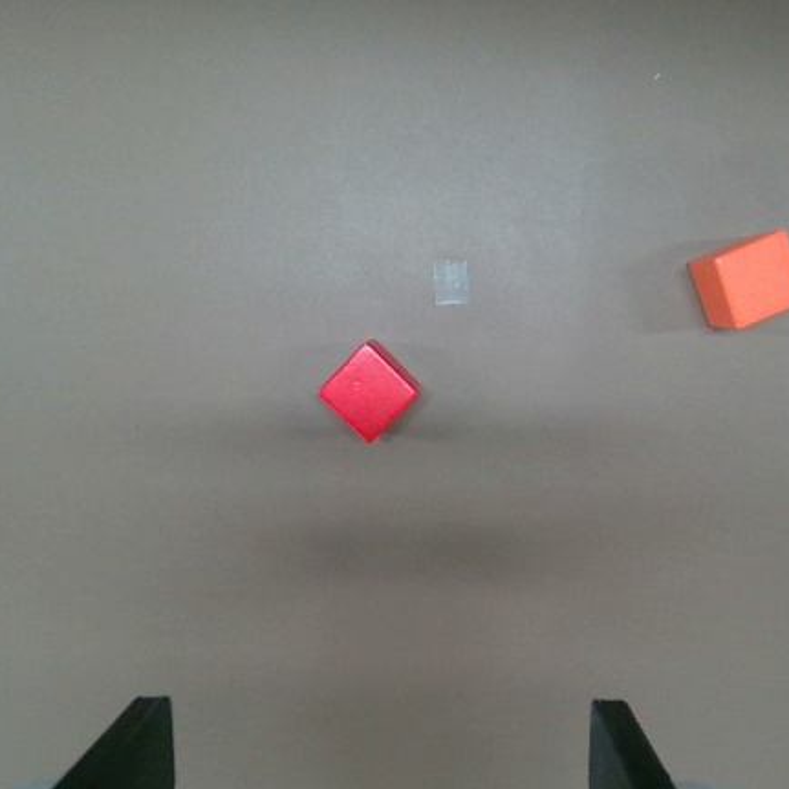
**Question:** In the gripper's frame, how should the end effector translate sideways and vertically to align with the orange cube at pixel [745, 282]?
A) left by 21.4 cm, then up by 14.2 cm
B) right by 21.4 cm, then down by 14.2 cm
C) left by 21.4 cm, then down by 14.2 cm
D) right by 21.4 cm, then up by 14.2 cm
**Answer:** D) right by 21.4 cm, then up by 14.2 cm

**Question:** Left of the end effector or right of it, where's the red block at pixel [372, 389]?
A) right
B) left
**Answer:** B) left

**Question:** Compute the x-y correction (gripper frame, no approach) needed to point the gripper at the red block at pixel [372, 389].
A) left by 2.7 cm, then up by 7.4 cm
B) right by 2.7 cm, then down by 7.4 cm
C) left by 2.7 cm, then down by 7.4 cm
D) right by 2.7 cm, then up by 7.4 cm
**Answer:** A) left by 2.7 cm, then up by 7.4 cm

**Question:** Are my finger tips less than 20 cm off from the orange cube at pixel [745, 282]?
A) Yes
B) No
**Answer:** B) No

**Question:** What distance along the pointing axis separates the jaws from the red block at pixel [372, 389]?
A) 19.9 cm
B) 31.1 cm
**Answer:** B) 31.1 cm

